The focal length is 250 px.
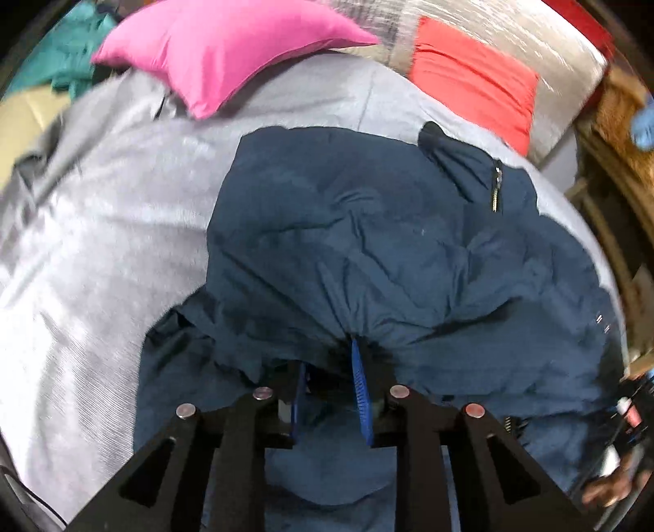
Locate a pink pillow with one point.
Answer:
[229, 44]

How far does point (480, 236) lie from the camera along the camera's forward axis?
0.14m

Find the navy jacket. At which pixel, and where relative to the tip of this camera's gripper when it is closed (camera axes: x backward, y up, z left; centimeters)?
(368, 245), offset (0.5, 5.3, -2.1)

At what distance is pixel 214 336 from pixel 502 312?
0.15m

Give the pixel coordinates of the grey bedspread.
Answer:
[102,228]

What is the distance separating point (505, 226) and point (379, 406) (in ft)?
0.54

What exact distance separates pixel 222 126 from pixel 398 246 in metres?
0.24

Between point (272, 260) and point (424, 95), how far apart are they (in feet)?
1.58

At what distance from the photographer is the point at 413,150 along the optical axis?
0.23m

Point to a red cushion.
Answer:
[474, 82]

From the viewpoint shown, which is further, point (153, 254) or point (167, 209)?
point (167, 209)

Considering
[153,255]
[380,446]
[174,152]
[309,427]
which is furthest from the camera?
[174,152]

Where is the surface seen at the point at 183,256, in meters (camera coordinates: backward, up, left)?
(-0.153, 0.016, 0.099)

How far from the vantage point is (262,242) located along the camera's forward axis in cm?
12.4

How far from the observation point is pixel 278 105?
0.30 meters

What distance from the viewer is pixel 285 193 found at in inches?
5.27

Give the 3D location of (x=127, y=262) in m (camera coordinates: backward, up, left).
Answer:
(-0.141, 0.013, 0.146)

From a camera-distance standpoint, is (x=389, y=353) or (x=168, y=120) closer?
(x=389, y=353)

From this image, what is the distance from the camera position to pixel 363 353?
0.328 feet

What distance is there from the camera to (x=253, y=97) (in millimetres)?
292

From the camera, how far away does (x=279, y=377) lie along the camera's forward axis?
0.290ft
